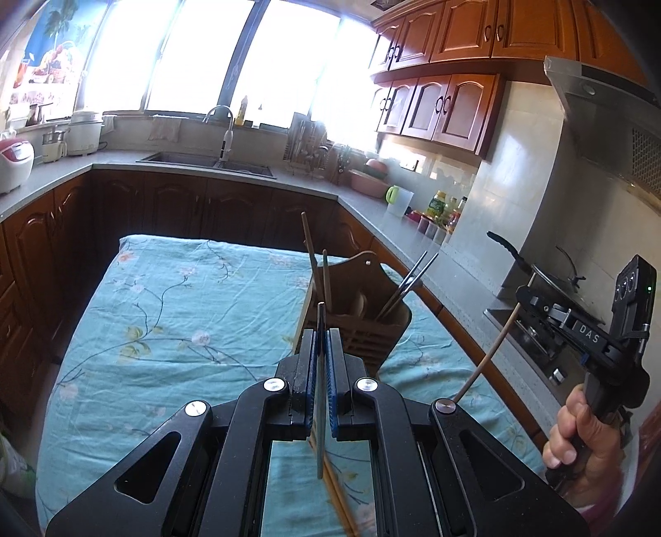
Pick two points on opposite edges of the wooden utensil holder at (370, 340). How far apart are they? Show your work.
True size ~ 15.7 cm
Edges: (333, 264), (392, 350)
Size in pixels = sqrt((392 - 333)**2 + (350 - 264)**2) = 104 px
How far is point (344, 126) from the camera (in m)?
1.851
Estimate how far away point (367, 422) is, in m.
0.064
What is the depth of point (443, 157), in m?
1.339
